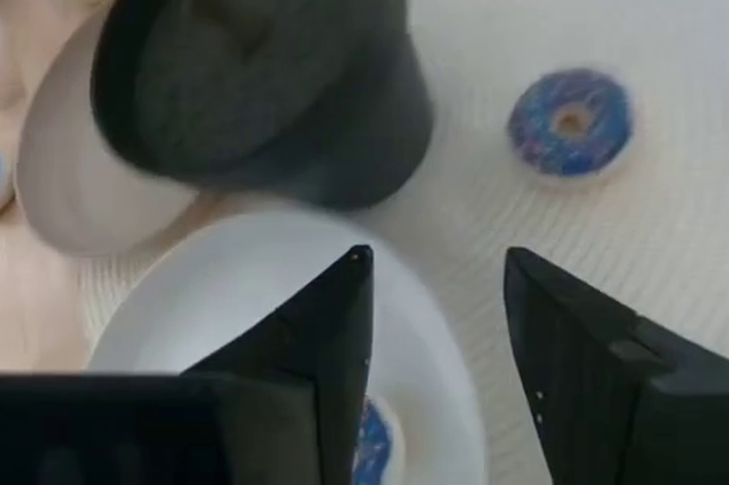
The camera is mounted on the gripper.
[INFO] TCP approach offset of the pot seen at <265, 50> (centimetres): 9.3
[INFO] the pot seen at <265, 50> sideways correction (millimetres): left by 55
